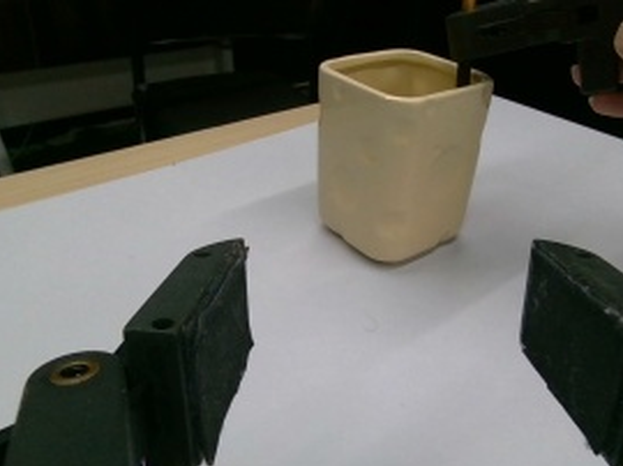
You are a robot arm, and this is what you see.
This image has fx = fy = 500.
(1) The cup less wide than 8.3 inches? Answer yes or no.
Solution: Yes.
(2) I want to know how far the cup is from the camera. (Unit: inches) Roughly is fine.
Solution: 10 inches.
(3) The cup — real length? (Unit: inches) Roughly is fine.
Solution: 5 inches.
